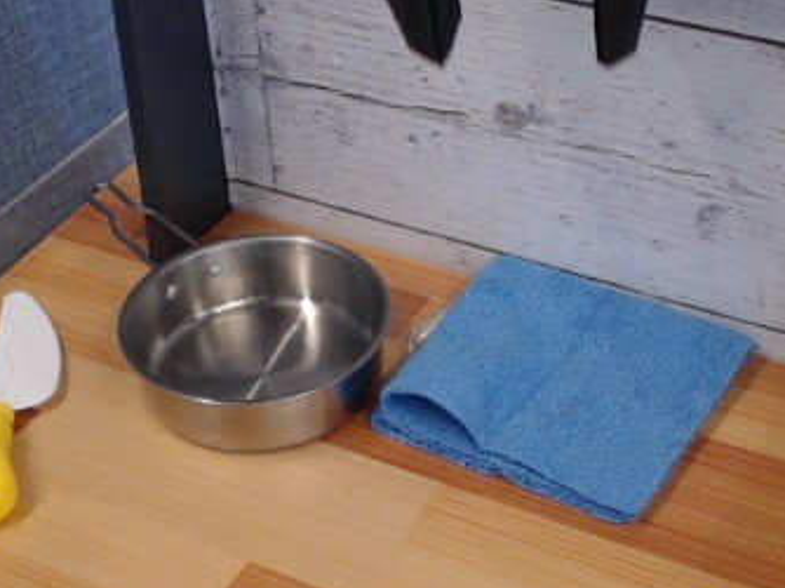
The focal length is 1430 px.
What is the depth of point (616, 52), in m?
0.416
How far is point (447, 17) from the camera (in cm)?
43.9
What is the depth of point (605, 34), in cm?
41.1
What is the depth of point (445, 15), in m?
0.436
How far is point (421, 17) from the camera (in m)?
0.420
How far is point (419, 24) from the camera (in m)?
0.422
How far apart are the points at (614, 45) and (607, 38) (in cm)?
0.3
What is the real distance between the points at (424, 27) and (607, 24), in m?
0.055
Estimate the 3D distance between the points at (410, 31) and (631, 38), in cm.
6.6
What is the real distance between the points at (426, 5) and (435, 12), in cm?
1.0
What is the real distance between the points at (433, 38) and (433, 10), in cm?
0.8
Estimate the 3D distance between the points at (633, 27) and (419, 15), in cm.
6.3
